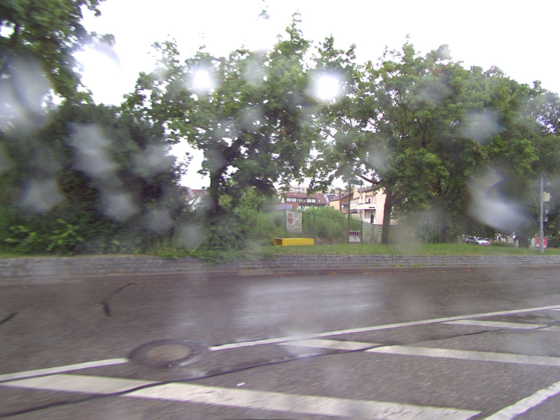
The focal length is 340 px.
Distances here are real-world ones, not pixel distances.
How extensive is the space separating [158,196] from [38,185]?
255cm

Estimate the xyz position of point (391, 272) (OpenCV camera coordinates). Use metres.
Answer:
(2.95, 1.59, 9.31)

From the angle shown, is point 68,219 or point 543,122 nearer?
point 68,219

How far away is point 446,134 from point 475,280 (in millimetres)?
7887

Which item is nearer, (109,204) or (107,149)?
(107,149)

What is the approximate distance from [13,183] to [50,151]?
1.12 m

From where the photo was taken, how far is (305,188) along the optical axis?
48.0 ft

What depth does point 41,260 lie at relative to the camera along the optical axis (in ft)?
22.4

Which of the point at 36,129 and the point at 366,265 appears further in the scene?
the point at 366,265

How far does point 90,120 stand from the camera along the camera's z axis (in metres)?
7.87

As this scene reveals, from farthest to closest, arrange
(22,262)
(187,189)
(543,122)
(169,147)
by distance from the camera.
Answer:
(543,122) → (187,189) → (169,147) → (22,262)

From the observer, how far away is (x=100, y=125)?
755 cm

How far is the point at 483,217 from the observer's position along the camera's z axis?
65.8ft

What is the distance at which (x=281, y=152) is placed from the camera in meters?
9.74

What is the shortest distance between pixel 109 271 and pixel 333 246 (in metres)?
6.52

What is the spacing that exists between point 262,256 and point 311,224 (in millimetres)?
16661

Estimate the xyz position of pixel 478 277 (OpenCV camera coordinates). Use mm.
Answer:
(5120, 1674, 9144)

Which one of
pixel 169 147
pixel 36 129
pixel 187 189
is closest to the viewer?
pixel 36 129

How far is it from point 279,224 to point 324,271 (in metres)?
10.2

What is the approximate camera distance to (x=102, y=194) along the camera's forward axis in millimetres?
7833

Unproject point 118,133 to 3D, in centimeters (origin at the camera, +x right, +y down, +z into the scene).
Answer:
(-373, -170, 781)

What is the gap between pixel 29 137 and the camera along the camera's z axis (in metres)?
6.89

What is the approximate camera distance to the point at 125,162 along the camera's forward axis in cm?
753
